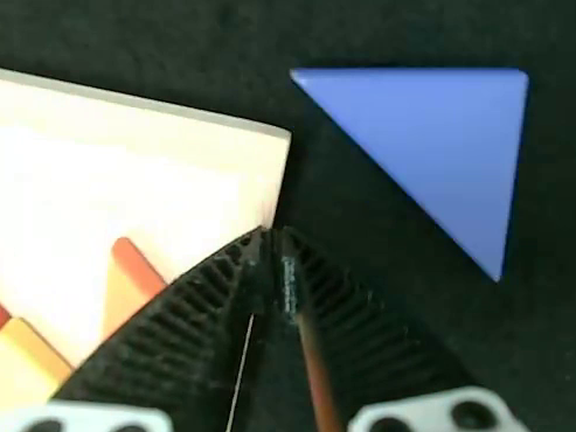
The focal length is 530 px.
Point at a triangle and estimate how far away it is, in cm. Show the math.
Position in the image: (438, 129)
Opposite edges: (392, 178), (501, 69)
Span in the image = sqrt((501 - 392)^2 + (178 - 69)^2) = 154 px
Actual span: about 3.3 cm
Distance = focal length * actual span / span in the image = 530 * 3.3 / 154 = 11.4 cm
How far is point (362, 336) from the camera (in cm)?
9.4
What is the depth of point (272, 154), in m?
0.124
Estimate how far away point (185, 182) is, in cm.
12.8
